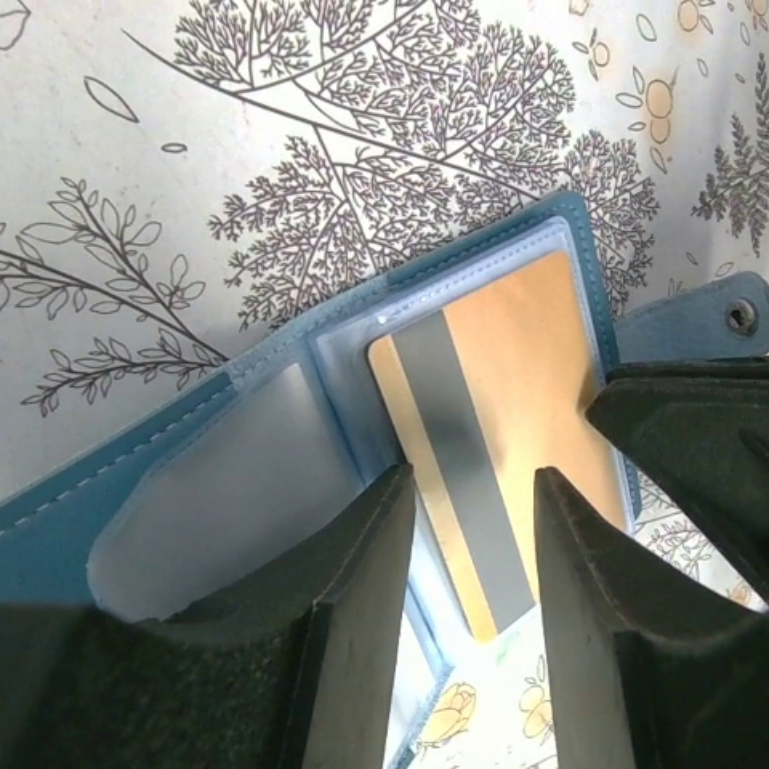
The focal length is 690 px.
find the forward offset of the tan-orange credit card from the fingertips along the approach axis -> 0.7 inches.
